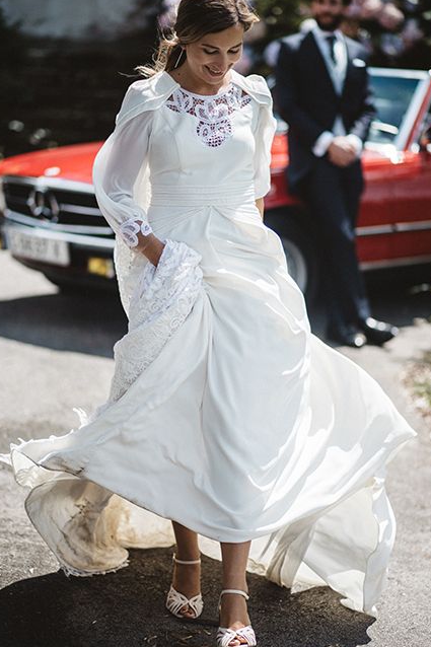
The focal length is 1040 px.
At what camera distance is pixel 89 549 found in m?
3.59

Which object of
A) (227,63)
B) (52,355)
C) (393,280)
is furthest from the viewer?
(393,280)

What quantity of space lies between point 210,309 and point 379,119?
457 cm

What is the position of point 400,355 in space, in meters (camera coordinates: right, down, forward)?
(1.18, 0.20, 6.65)

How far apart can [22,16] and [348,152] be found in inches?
395

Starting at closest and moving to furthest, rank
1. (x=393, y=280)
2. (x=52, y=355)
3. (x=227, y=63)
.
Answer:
(x=227, y=63) < (x=52, y=355) < (x=393, y=280)

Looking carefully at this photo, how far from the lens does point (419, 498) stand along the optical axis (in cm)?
456

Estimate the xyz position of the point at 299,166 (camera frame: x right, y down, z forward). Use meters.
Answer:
(0.54, -1.00, 6.63)

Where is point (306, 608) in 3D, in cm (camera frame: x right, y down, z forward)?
(31, 96, 352)

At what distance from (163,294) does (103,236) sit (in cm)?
332

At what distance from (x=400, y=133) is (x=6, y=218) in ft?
9.21

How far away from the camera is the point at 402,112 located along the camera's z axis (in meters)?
7.42

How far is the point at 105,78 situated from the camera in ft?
48.6

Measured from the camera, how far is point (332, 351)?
3624mm

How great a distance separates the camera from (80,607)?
3406 mm

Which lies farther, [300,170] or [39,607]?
[300,170]

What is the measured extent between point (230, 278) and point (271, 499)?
70cm

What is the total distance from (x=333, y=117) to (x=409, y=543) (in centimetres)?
334

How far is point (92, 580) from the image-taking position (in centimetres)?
361

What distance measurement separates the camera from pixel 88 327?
6976 mm

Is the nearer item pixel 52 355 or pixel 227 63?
pixel 227 63

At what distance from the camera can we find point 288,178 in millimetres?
6650

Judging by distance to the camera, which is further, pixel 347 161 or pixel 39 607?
pixel 347 161
